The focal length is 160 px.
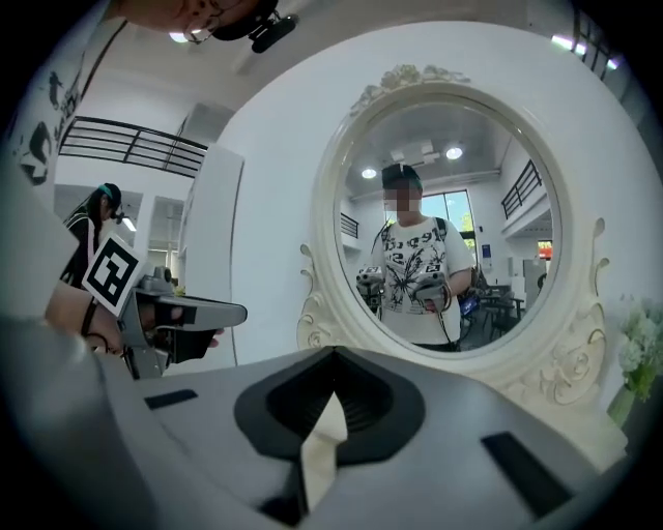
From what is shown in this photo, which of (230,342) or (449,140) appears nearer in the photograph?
(449,140)

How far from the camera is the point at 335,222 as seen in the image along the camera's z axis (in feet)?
1.177

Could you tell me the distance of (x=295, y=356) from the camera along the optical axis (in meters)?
0.088

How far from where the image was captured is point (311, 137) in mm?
456

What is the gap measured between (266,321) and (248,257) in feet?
1.061

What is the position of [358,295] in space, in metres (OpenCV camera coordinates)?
(0.052, 0.060, 0.319)

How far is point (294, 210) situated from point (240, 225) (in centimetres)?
48.3

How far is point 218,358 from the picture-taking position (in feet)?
2.392

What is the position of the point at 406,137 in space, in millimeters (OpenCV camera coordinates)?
(175, -313, 294)

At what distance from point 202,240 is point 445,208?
1.042m

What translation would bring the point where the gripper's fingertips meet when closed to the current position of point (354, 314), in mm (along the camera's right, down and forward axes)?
(48, 39, 188)

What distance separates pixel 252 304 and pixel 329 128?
0.754 metres

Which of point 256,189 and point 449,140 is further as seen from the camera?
point 256,189

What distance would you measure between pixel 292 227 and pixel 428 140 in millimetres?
450

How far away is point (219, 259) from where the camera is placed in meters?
0.782

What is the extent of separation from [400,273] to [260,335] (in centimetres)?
61.9

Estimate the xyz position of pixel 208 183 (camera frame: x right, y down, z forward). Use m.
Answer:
(-0.733, -0.488, 0.713)

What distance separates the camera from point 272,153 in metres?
0.627

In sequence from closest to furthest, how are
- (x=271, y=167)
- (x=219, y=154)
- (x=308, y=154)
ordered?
(x=308, y=154)
(x=271, y=167)
(x=219, y=154)

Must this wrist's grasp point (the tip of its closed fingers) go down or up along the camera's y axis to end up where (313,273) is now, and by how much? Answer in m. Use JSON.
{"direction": "up", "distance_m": 0.036}

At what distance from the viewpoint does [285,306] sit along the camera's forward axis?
1.675 ft

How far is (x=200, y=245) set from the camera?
2.289ft

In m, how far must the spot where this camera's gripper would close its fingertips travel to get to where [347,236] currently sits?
0.276

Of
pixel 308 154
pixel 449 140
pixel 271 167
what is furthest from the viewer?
pixel 271 167

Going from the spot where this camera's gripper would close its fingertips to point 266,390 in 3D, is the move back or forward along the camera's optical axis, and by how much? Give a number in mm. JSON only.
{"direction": "back", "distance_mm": 60}

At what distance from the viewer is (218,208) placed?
770 millimetres
